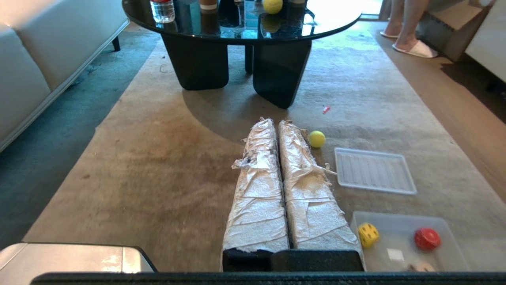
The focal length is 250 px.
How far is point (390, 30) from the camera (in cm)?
193.9
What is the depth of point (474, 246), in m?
0.764
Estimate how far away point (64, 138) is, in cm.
105.4
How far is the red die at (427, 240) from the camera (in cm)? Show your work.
Real size ≈ 6.7 cm
Endpoints: (427, 228), (427, 251)
Apparent size = 251 - 228 = 23 px
Depth = focal length * real size / apparent size = 250 * 6.7 / 23 = 72.8 cm
